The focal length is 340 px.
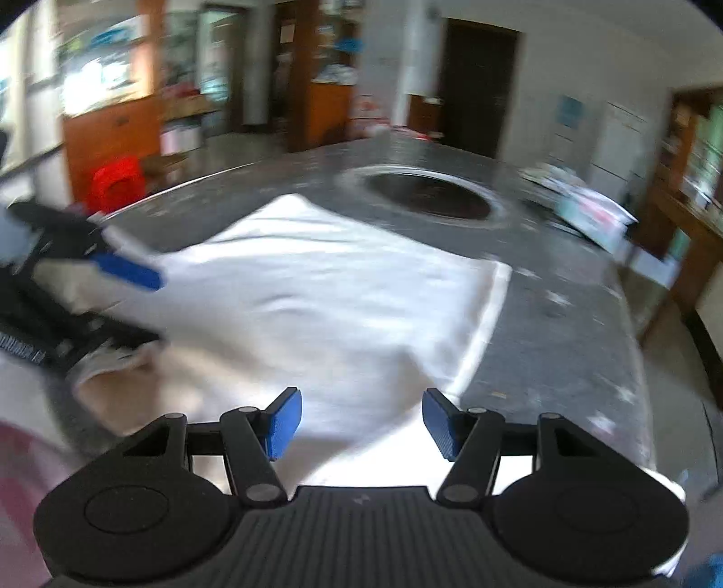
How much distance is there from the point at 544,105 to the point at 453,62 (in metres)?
1.334

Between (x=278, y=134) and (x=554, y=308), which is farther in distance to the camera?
(x=278, y=134)

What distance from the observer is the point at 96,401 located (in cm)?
16.0

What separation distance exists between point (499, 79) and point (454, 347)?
15.141 feet

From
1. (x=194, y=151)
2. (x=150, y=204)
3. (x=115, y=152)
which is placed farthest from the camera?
(x=194, y=151)

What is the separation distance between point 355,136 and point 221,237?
3706 mm

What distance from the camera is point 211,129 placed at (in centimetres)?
412.1

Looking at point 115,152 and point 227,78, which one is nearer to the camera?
point 115,152

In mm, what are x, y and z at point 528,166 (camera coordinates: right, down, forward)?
(2133, -1907, 3664)

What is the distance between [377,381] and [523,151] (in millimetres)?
4518

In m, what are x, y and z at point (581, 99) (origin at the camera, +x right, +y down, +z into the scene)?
(2.638, -2.596, 2.789)

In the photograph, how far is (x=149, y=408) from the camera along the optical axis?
165mm

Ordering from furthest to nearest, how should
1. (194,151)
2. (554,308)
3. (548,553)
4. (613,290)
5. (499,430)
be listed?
(194,151)
(613,290)
(554,308)
(499,430)
(548,553)

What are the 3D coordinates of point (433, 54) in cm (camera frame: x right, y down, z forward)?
(90.7, -337.2, 332.6)

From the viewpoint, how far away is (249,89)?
383.0 centimetres

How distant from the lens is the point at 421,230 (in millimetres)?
406

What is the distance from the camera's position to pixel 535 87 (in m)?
3.061

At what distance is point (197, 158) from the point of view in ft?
10.299

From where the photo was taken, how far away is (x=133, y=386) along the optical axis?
0.568 feet

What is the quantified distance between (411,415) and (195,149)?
4.381 metres

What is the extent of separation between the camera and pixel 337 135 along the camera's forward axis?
351.3 centimetres

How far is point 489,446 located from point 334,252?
0.277 meters

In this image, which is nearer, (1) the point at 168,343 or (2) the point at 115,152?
(1) the point at 168,343
